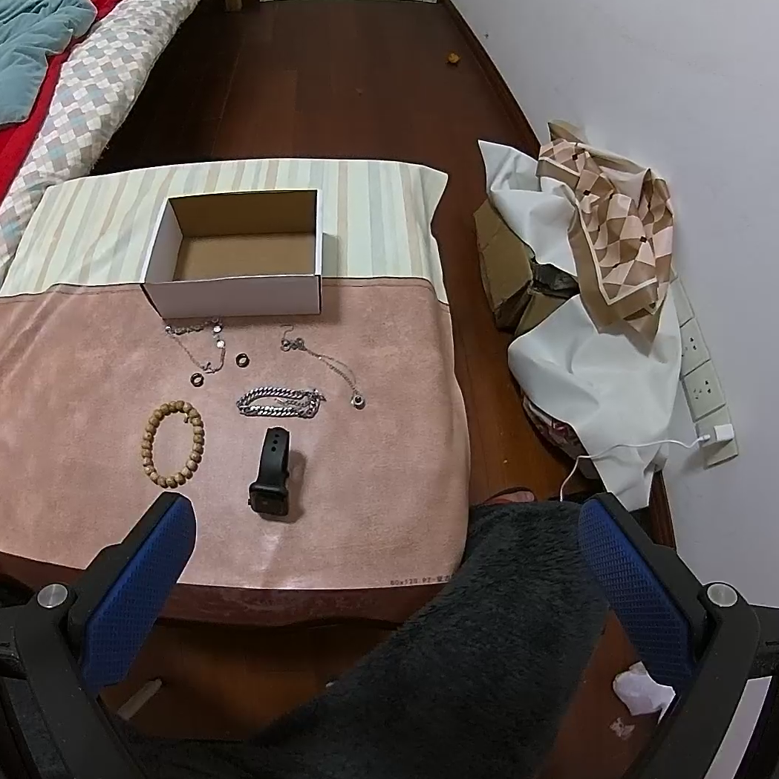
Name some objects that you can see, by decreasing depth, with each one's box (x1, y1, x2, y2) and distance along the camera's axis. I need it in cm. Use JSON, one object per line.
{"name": "brown cardboard box", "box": [475, 200, 577, 333], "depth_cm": 87.9}
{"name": "brown patterned paper bag", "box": [538, 123, 674, 342], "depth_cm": 76.7}
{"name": "white power strip", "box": [671, 276, 739, 467], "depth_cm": 69.3}
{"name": "white charger plug", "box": [699, 423, 735, 446], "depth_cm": 61.7}
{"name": "white cardboard box", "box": [143, 189, 323, 320], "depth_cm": 51.0}
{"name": "silver necklace", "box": [237, 387, 325, 419], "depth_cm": 43.8}
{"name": "black smartwatch", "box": [249, 427, 290, 517], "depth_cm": 36.1}

